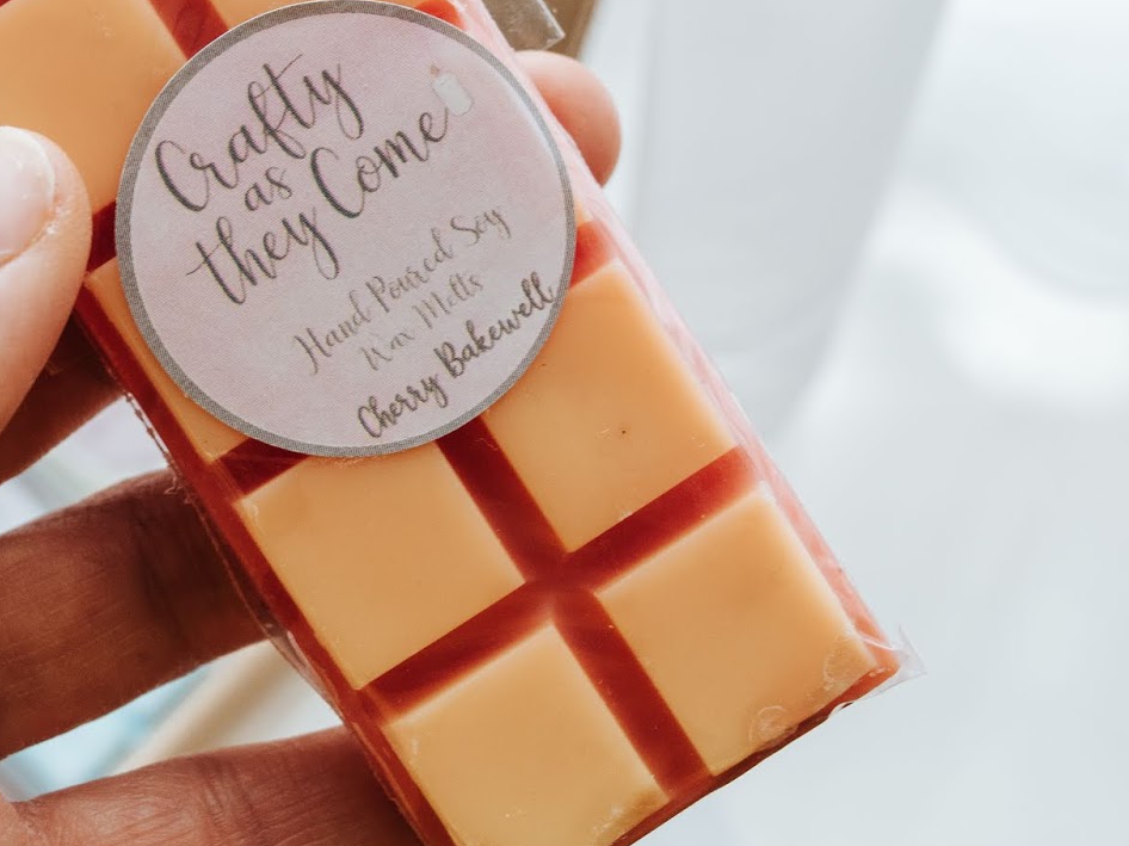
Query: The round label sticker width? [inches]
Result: 1.6
